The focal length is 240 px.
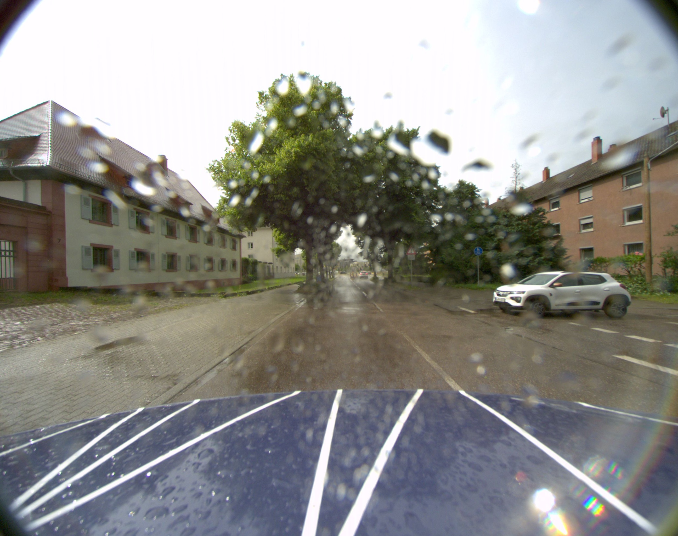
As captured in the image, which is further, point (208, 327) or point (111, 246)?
point (111, 246)

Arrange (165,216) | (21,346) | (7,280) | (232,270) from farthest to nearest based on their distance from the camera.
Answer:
(232,270), (165,216), (7,280), (21,346)

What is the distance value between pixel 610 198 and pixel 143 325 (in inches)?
1244

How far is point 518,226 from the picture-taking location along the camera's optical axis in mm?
17092

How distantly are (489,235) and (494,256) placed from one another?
132 inches

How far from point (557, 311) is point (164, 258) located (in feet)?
83.2

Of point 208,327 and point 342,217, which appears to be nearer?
point 208,327

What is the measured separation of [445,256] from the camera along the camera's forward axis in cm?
2073

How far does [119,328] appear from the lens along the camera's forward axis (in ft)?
21.5

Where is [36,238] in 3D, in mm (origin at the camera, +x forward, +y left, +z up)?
(12062, 15395, 1610)

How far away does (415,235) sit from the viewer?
25.2 meters

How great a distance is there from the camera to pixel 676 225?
13.3m

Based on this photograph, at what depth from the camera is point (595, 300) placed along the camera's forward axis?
743cm

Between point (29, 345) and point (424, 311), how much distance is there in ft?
35.5

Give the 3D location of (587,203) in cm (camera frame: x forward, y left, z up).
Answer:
(2150, -2230, 602)

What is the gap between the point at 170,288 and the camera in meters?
20.8

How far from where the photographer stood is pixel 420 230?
2535 centimetres

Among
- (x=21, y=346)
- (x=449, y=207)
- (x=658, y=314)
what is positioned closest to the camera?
(x=21, y=346)

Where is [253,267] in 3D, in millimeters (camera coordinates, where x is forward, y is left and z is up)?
(40746, 14784, 460)

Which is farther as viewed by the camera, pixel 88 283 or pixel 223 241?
pixel 223 241

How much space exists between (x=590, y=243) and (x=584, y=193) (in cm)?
468

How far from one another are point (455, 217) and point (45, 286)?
33841mm

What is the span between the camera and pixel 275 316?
28.7ft
